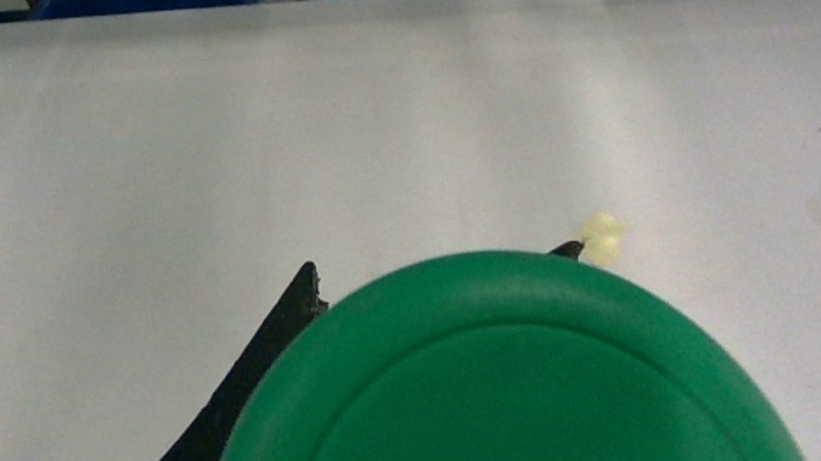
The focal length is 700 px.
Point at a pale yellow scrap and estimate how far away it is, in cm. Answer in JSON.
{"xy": [600, 234], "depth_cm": 39.9}
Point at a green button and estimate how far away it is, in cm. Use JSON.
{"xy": [519, 400], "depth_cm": 7.2}
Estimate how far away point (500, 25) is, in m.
0.528
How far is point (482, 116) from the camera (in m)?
0.467
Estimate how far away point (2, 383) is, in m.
0.369
